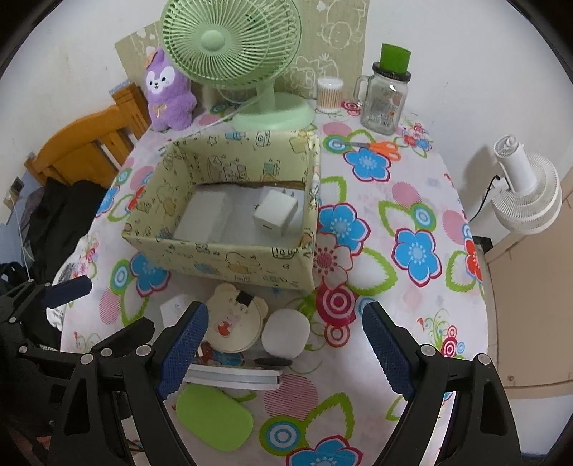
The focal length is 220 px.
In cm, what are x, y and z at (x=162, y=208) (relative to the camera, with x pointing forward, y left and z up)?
(24.0, 15.1, 4.6)

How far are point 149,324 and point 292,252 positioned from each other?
0.116 m

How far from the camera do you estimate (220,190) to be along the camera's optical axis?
313 mm

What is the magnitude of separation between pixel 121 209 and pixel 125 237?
219 mm

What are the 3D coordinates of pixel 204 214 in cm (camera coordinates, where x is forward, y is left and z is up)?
(25.9, 10.0, 3.9)

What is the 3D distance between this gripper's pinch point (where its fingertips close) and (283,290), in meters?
0.123

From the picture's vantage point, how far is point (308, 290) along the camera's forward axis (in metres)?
0.228

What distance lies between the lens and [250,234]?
280 mm

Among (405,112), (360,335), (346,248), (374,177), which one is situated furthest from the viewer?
(405,112)

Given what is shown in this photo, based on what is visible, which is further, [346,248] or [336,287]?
[346,248]

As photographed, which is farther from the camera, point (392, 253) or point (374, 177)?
point (374, 177)

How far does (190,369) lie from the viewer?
178 millimetres

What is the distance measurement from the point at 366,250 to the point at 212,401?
0.855ft

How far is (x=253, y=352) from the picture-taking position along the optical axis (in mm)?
221

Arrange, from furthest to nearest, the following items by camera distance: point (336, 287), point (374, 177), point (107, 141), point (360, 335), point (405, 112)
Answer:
1. point (107, 141)
2. point (405, 112)
3. point (374, 177)
4. point (336, 287)
5. point (360, 335)

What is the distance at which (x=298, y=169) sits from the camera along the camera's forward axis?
270 millimetres

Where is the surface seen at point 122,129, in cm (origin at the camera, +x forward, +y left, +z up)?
(47.9, 50.8, 36.4)

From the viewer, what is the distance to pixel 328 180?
1.048ft

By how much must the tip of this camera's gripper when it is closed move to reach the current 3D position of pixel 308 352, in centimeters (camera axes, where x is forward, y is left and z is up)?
(8.9, -2.5, -8.0)

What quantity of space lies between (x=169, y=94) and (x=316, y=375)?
56.2 cm

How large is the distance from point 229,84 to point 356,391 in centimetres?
44.9

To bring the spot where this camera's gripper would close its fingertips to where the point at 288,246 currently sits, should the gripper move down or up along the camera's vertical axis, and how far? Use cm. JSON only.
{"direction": "up", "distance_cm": 3.5}

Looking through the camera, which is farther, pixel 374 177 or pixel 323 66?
pixel 323 66

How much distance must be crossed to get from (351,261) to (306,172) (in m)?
0.125

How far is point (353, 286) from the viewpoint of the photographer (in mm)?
247

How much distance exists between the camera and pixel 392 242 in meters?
0.268

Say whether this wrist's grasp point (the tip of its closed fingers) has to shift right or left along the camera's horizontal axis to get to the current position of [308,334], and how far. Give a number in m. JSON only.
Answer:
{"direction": "right", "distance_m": 0.023}
